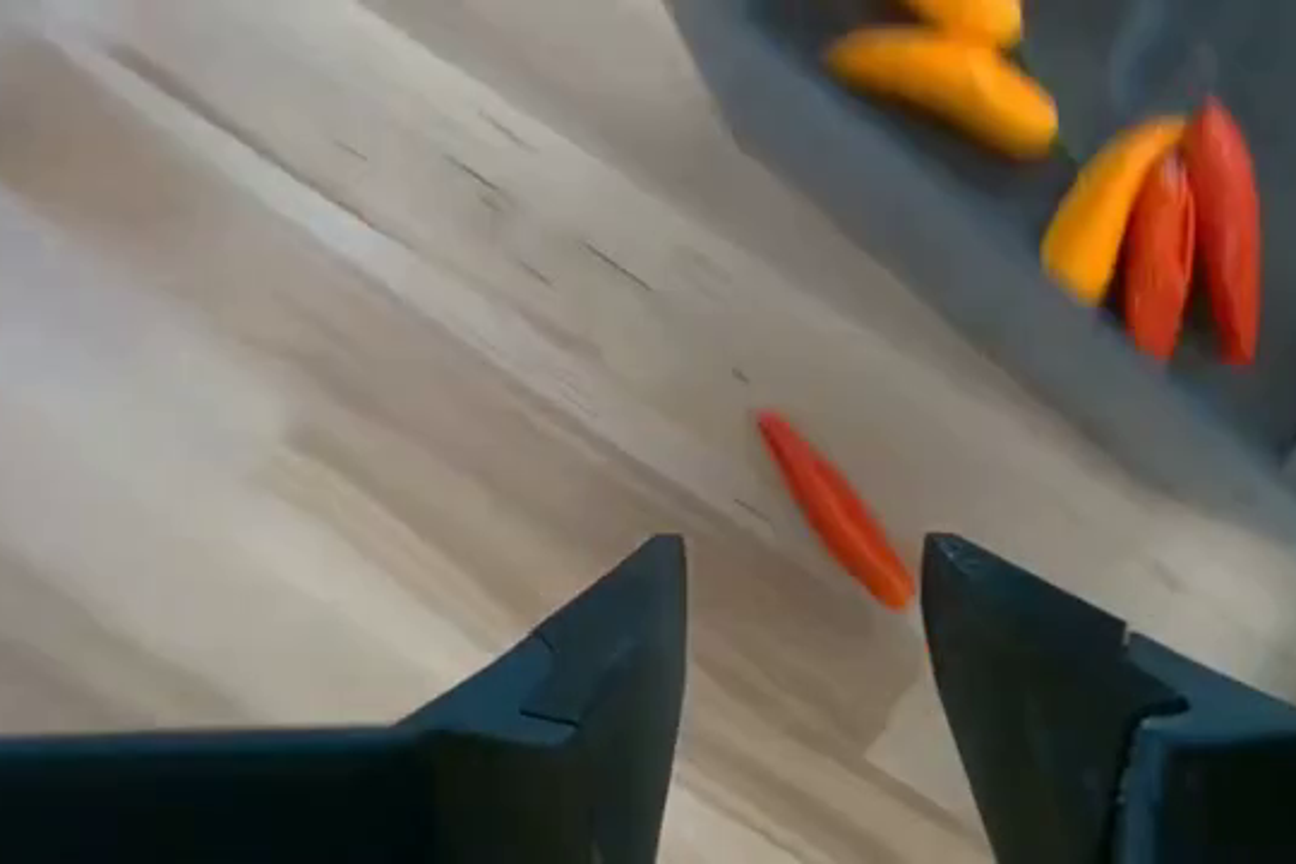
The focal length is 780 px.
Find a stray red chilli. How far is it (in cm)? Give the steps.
Location: (834, 510)
Opposite edges: (760, 412), (906, 606)
Apparent span = sqrt((906 - 760)^2 + (606 - 412)^2) = 243 px
Actual span ≈ 5.9 cm
Distance = focal length * actual span / apparent span = 780 * 5.9 / 243 = 18.9 cm
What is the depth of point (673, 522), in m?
0.199
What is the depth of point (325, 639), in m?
0.202
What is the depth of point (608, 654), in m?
0.070
